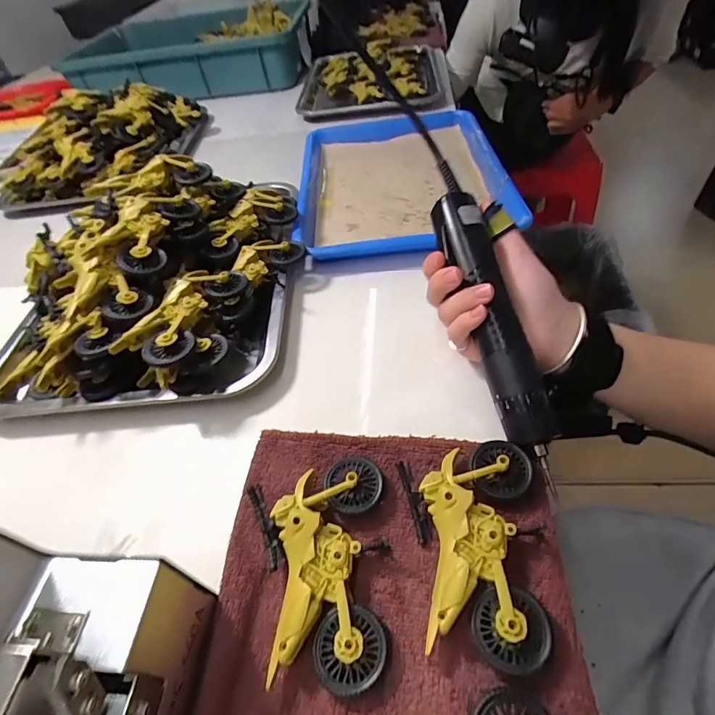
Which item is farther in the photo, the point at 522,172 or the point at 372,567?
the point at 522,172

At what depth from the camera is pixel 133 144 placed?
0.60 meters

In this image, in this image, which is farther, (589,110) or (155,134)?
(589,110)

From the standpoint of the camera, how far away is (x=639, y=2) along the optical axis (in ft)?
2.44

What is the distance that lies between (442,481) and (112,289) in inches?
11.53

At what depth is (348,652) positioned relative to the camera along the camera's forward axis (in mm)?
204

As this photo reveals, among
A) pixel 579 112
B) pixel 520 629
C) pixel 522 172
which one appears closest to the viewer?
pixel 520 629

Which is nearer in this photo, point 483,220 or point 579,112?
point 483,220

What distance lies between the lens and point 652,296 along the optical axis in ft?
5.22

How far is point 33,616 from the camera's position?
0.17 meters

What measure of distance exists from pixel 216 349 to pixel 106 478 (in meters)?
0.12

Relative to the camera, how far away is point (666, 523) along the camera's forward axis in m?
0.40

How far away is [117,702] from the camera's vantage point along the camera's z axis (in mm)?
160

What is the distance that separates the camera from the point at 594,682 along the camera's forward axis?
31.9cm

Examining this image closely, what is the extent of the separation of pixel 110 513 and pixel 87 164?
50.0cm

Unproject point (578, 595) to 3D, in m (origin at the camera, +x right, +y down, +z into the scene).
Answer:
(0.181, 0.195, 0.343)

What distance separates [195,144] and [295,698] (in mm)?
775

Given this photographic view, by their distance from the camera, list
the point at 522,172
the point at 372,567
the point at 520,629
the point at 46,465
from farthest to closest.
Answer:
the point at 522,172
the point at 46,465
the point at 372,567
the point at 520,629

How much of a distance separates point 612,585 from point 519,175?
108.7 cm

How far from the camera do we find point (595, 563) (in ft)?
1.16

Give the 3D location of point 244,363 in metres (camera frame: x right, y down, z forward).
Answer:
(-0.099, 0.005, 0.368)

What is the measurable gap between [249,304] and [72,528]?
209 millimetres

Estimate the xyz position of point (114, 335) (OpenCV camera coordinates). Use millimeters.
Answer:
(-188, -17, 324)
